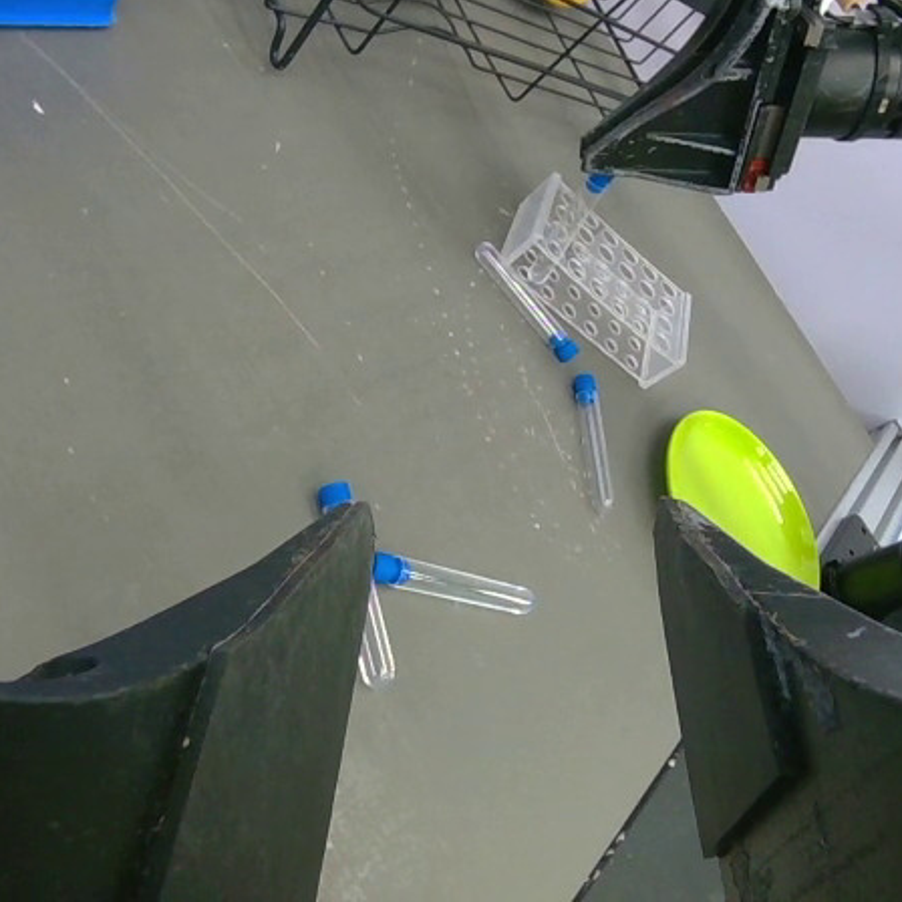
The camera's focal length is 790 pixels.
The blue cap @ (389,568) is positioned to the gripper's left.
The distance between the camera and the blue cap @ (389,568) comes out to 328 mm.
